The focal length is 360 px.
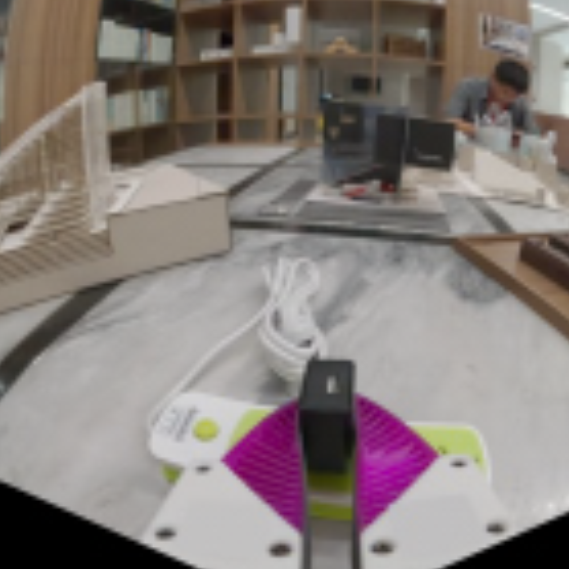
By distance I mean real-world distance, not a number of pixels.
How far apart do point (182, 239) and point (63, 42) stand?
6.291 ft

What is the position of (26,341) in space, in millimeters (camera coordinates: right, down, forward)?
(-285, 67, 309)

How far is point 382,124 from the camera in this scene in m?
0.62

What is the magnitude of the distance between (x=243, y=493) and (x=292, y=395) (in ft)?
0.60

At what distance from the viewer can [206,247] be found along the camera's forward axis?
1.586 ft

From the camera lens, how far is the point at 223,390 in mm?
273

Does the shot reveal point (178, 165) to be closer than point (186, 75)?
Yes

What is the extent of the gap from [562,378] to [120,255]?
20.15 inches

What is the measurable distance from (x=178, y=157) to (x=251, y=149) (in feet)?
1.11

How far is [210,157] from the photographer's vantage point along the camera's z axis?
4.492ft

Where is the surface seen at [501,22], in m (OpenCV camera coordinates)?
(1.663, -2.061, 1.836)

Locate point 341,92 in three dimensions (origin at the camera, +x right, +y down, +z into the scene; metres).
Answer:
(0.928, -3.294, 5.466)

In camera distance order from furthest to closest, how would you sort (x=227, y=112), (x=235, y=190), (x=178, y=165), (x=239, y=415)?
(x=227, y=112) > (x=178, y=165) > (x=235, y=190) > (x=239, y=415)

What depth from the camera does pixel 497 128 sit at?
4.393 ft

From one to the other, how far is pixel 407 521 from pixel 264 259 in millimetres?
428

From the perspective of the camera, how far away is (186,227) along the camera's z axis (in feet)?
1.50

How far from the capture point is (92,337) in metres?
0.33

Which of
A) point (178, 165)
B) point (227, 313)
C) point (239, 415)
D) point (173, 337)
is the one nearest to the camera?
point (239, 415)

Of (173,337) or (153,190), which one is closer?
(173,337)

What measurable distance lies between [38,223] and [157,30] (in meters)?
3.27

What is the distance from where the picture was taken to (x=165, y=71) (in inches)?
103.22

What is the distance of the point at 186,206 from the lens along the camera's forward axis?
448 millimetres

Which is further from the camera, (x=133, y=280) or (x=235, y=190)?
(x=235, y=190)
